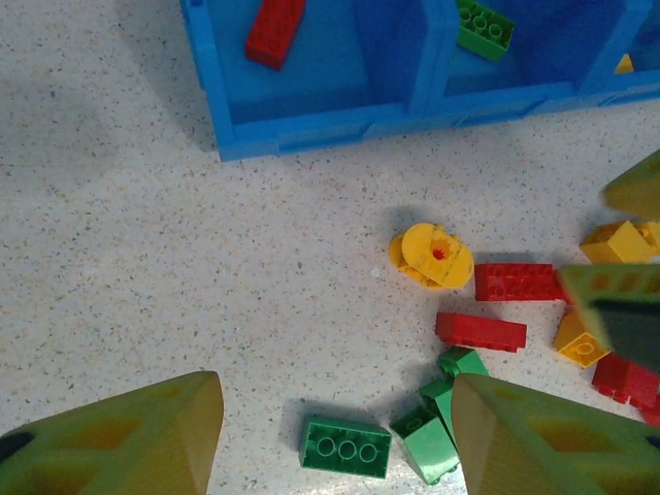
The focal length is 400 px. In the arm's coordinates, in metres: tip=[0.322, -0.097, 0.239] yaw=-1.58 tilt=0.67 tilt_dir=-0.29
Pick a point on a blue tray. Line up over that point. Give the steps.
Blue tray: at (374, 67)
Spot straight below the gripper: (275, 338)
Gap right in the image ≈ 0.076 m
Gap up in the image ≈ 0.224 m
Image right, in the arm's axes = (cos(yaw), sin(yaw)) = (cos(-1.58), sin(-1.58)) = (-0.009, -1.000)
Image up, in the arm's axes = (-sin(yaw), cos(yaw)) = (1.000, -0.009)
Move = gap right · image right + gap up · image up = 0.076 · (-0.009, -1.000) + 0.224 · (1.000, -0.009) = (0.223, -0.078) m
New position = tip + move = (0.322, -0.097) + (0.223, -0.078) = (0.545, -0.175) m
Distance to move = √(0.223² + (-0.078)²) = 0.236 m
Lined up already (within 0.02 m)? 0.236 ≥ 0.02, so no
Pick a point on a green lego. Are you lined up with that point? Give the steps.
Green lego: at (337, 446)
Spot straight below the gripper: (275, 338)
Gap right in the image ≈ 0.047 m
Gap up in the image ≈ -0.077 m
Image right, in the arm's axes = (cos(yaw), sin(yaw)) = (cos(-1.58), sin(-1.58)) = (-0.009, -1.000)
Image up, in the arm's axes = (-sin(yaw), cos(yaw)) = (1.000, -0.009)
Move = gap right · image right + gap up · image up = 0.047 · (-0.009, -1.000) + (-0.077) · (1.000, -0.009) = (-0.077, -0.046) m
New position = tip + move = (0.322, -0.097) + (-0.077, -0.046) = (0.245, -0.143) m
Distance to move = √((-0.077)² + (-0.046)²) = 0.090 m
Lined up (within 0.02 m)? 0.090 ≥ 0.02, so no
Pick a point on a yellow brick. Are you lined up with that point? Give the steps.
Yellow brick: at (615, 242)
Spot straight below the gripper: (275, 338)
Gap right in the image ≈ 0.290 m
Gap up in the image ≈ 0.081 m
Image right, in the arm's axes = (cos(yaw), sin(yaw)) = (cos(-1.58), sin(-1.58)) = (-0.009, -1.000)
Image up, in the arm's axes = (-sin(yaw), cos(yaw)) = (1.000, -0.009)
Move = gap right · image right + gap up · image up = 0.290 · (-0.009, -1.000) + 0.081 · (1.000, -0.009) = (0.078, -0.291) m
New position = tip + move = (0.322, -0.097) + (0.078, -0.291) = (0.400, -0.388) m
Distance to move = √(0.078² + (-0.291)²) = 0.301 m
Lined up (within 0.02 m)? 0.301 ≥ 0.02, so no
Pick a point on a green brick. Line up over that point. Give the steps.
Green brick: at (431, 453)
Spot straight below the gripper: (275, 338)
Gap right in the image ≈ 0.114 m
Gap up in the image ≈ -0.082 m
Image right, in the arm's axes = (cos(yaw), sin(yaw)) = (cos(-1.58), sin(-1.58)) = (-0.009, -1.000)
Image up, in the arm's axes = (-sin(yaw), cos(yaw)) = (1.000, -0.009)
Move = gap right · image right + gap up · image up = 0.114 · (-0.009, -1.000) + (-0.082) · (1.000, -0.009) = (-0.083, -0.113) m
New position = tip + move = (0.322, -0.097) + (-0.083, -0.113) = (0.239, -0.210) m
Distance to move = √((-0.083)² + (-0.113)²) = 0.140 m
Lined up already (within 0.02 m)? 0.140 ≥ 0.02, so no
